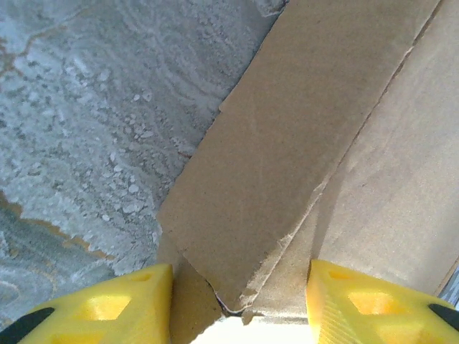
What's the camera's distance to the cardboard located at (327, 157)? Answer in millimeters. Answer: Seen from the camera, the cardboard located at (327, 157) lies at a depth of 75 millimetres.
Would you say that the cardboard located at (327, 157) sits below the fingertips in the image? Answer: No.
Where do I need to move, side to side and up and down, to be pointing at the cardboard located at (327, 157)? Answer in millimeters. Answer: To point right at the cardboard located at (327, 157), I need to shift 24 millimetres to the right and 43 millimetres up.
